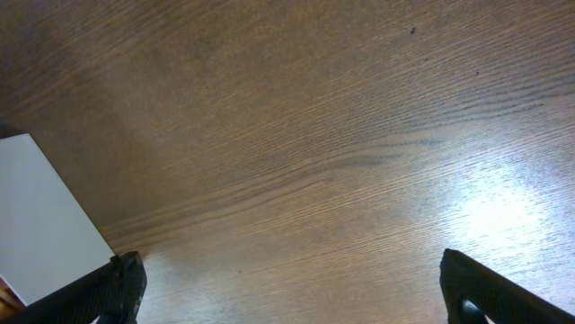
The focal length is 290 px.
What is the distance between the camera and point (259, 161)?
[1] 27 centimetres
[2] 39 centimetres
1

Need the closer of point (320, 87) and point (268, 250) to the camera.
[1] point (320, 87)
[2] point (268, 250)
1

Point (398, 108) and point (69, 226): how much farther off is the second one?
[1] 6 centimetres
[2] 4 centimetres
1

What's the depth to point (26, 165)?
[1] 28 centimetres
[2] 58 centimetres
1

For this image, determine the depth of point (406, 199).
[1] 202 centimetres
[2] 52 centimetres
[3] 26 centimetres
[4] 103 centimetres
3

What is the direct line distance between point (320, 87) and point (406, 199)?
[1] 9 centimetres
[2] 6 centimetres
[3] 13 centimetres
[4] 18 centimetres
3

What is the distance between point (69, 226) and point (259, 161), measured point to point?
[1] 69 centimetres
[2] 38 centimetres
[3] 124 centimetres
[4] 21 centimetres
4

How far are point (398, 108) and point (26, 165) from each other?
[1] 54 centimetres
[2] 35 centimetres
2

